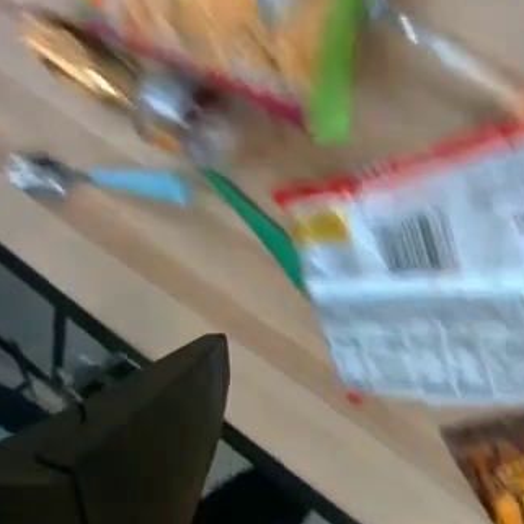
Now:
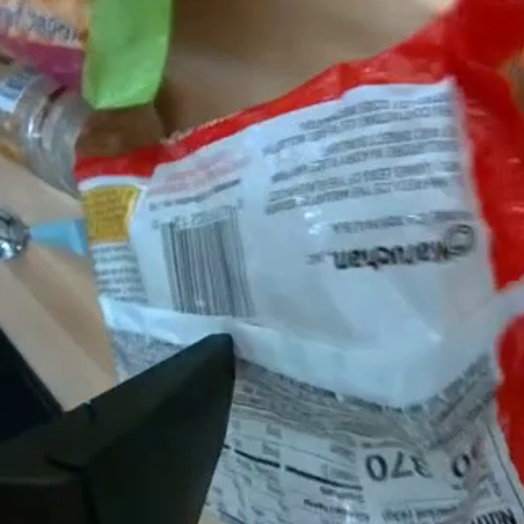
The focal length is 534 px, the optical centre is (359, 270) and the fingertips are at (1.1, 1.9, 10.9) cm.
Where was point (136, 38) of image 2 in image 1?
[334, 99]
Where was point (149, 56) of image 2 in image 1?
[341, 109]
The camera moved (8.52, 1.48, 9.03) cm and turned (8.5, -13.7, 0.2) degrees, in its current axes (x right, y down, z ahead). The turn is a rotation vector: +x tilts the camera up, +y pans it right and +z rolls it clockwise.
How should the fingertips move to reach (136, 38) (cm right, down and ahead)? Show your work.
Match in image 1: (334, 99)
Lens distortion: small
Without the rotation = (334, 99) rotated by (-8.5, 13.7, -0.2) degrees = (461, 181)
Parallax in x = 461 - 136 = 325 px
Pixels from centre = 461 - 359 = 102 px
Depth = (focal length · move right - pixels from centre · move ahead) / parallax = (534 · 8.52 - 102 · 9.03) / 325 = (4549.68 - 921.06) / 325 = 3628.62 / 325 = 11.2 cm
Right of the camera = (x - centre x) · depth / focal length = (136 - 359) · 11.2 / 534 = -4.7 cm
Down from the camera = (y - centre y) · depth / focal length = (38 - 270) · 11.2 / 534 = -4.9 cm
Offset = (right, down, depth) - fingertips = (-4.7, -4.9, 11.2) - (1.1, 1.9, 10.9) = (-5.8, -6.8, 0.3) cm
Between the fingers? no
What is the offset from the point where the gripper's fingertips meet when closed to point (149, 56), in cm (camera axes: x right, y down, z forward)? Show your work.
Match in image 1: (341, 109)
Lens distortion: small
Without the rotation = (341, 109) rotated by (-8.5, 13.7, -0.2) degrees = (469, 190)
Parallax in x = 469 - 149 = 320 px
Pixels from centre = 469 - 359 = 110 px
Depth = (focal length · move right - pixels from centre · move ahead) / parallax = (534 · 8.52 - 110 · 9.03) / 320 = (4549.68 - 993.3) / 320 = 3556.38 / 320 = 11.1 cm
Right of the camera = (x - centre x) · depth / focal length = (149 - 359) · 11.1 / 534 = -4.4 cm
Down from the camera = (y - centre y) · depth / focal length = (56 - 270) · 11.1 / 534 = -4.4 cm
Offset = (right, down, depth) - fingertips = (-4.4, -4.4, 11.1) - (1.1, 1.9, 10.9) = (-5.5, -6.3, 0.2) cm
Between the fingers? no
